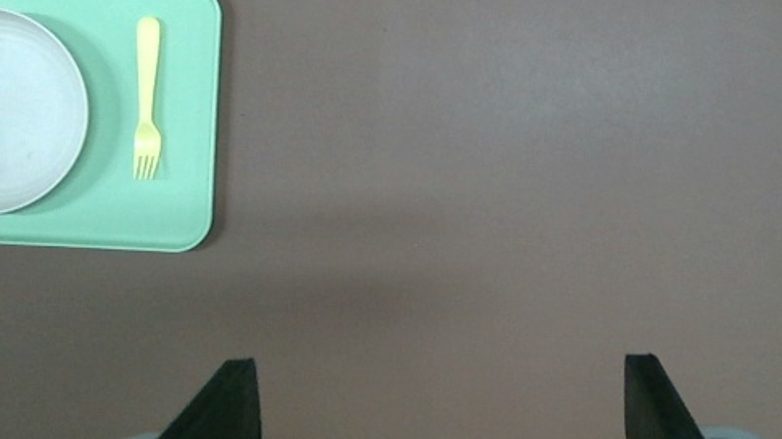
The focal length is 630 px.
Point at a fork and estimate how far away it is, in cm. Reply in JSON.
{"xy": [148, 31], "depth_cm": 60.6}
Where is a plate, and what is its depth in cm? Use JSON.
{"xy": [26, 108], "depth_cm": 60.4}
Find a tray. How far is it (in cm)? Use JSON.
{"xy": [105, 209], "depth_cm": 61.0}
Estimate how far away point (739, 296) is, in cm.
63.3
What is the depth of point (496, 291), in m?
0.626
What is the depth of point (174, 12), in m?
0.609
